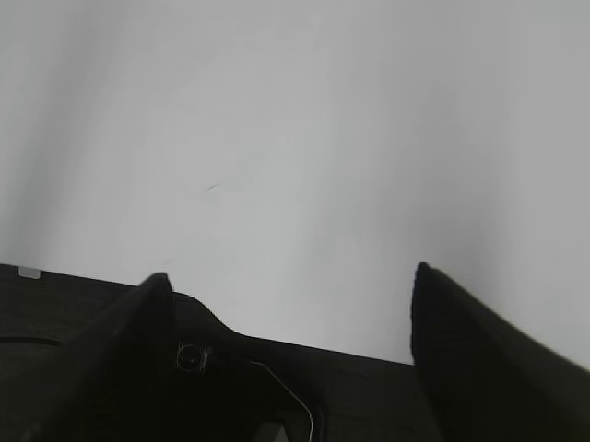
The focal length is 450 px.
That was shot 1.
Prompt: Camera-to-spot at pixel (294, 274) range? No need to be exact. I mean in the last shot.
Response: 382 mm or so.

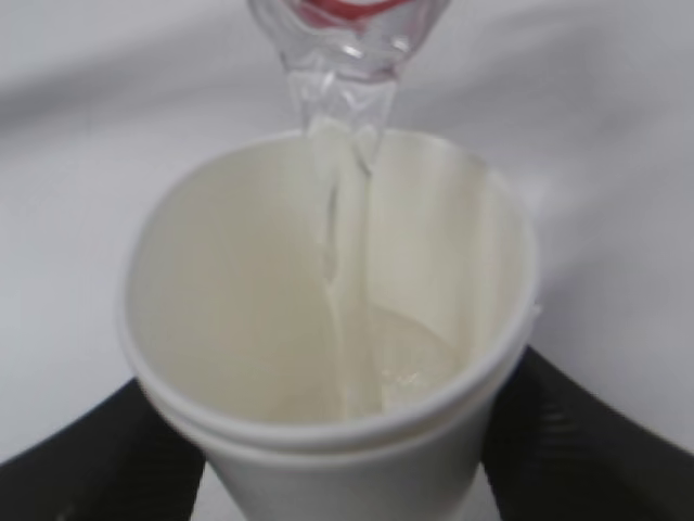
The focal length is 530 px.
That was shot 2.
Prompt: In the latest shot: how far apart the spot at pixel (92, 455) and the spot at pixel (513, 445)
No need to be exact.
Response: Somewhere around 68 mm.

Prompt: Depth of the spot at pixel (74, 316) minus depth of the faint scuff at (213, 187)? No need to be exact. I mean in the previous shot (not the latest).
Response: Around 745 mm deeper.

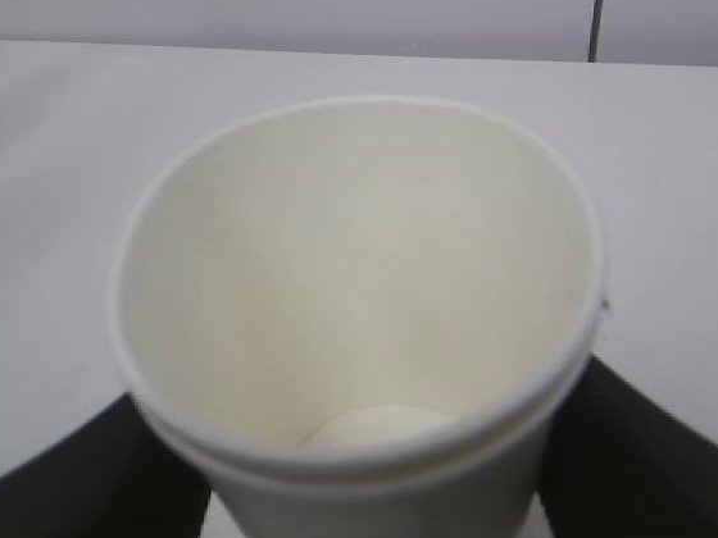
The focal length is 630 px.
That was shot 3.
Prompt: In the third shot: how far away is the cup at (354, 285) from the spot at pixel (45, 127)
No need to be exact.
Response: I'd say 263 mm.

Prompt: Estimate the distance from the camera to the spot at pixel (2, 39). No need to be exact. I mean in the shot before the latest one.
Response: Its depth is about 461 mm.

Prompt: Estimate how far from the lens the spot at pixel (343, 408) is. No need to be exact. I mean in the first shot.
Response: It's roughly 1044 mm from the lens.

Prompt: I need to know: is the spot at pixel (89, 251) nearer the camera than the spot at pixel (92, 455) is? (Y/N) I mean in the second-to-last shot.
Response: N.

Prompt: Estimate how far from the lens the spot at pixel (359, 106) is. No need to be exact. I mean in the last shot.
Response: The camera is 113 mm from the spot at pixel (359, 106).

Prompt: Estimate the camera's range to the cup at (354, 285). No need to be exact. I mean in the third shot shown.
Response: The camera is 133 mm from the cup at (354, 285).

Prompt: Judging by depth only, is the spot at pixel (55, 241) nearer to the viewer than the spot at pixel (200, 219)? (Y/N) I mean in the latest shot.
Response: N.

